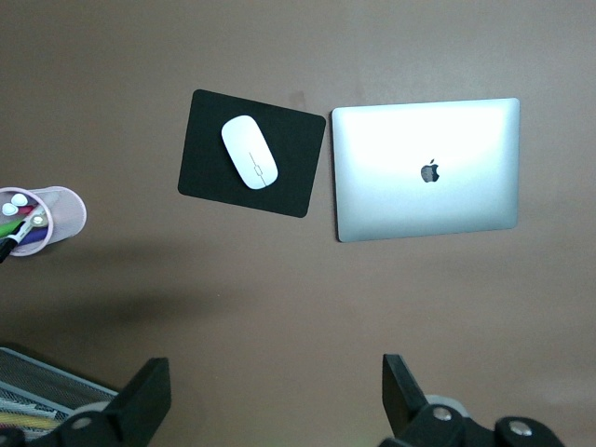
To retreat from the silver laptop, should a gripper at the image's centre head right or left in the picture?
left
Supposing the image were spun a quarter turn twice, would the silver laptop lie to the right or left of the white mouse?
left
In a largest-first ranking, would it be wrong to place the white mouse behind the silver laptop?
no
